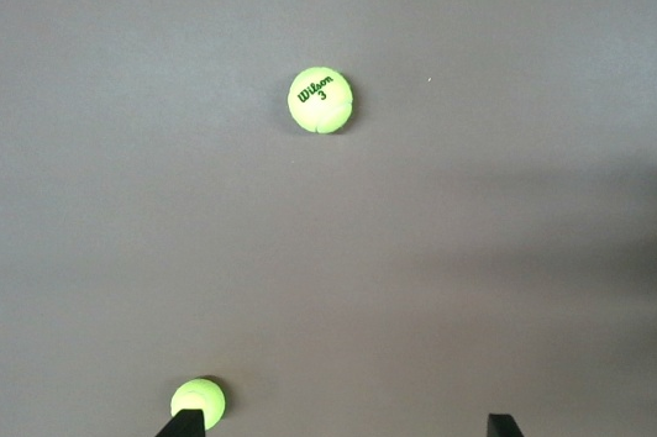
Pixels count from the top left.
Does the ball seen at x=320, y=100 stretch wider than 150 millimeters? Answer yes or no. no
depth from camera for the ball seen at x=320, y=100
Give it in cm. 49.1
